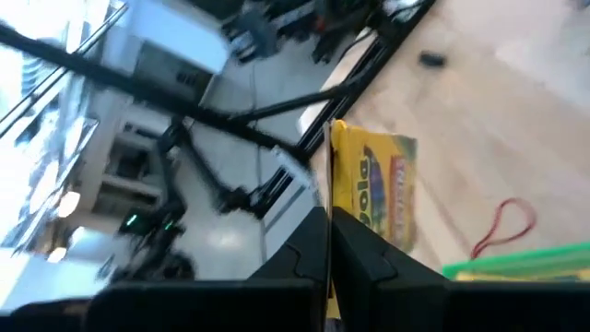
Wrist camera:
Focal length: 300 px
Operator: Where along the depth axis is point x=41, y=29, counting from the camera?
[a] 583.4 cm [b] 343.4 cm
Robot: [b] 343.4 cm
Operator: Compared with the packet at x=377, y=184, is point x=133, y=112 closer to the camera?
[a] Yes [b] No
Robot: [b] No
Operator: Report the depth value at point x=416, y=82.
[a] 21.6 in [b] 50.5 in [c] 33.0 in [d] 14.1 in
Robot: [a] 21.6 in
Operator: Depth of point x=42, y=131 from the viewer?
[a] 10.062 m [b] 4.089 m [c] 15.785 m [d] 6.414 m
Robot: [b] 4.089 m
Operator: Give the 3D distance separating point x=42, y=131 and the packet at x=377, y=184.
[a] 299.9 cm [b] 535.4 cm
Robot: [b] 535.4 cm
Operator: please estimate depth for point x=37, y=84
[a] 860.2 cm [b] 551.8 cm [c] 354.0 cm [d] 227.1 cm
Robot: [c] 354.0 cm
